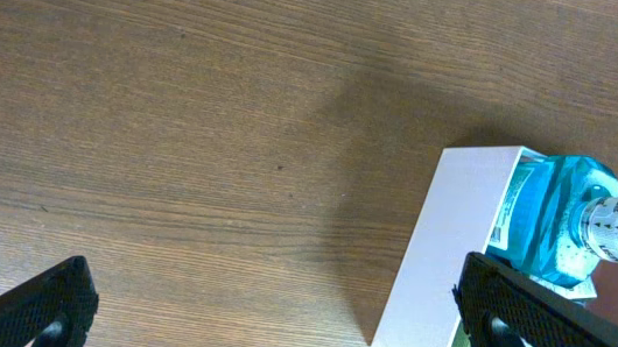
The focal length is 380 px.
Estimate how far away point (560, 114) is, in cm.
36.1
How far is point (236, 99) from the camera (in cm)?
32.3
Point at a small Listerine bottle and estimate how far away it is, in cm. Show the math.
Pixel: (567, 226)
Endpoints: (558, 284), (602, 166)
Size in pixels = sqrt((602 - 558)^2 + (284 - 166)^2) = 126 px
Real size ≈ 7.3 cm
Depth = focal length * real size / size in pixels = 380 * 7.3 / 126 = 22.0 cm
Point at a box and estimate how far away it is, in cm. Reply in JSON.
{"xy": [420, 321], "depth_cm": 28.5}
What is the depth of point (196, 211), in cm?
31.5
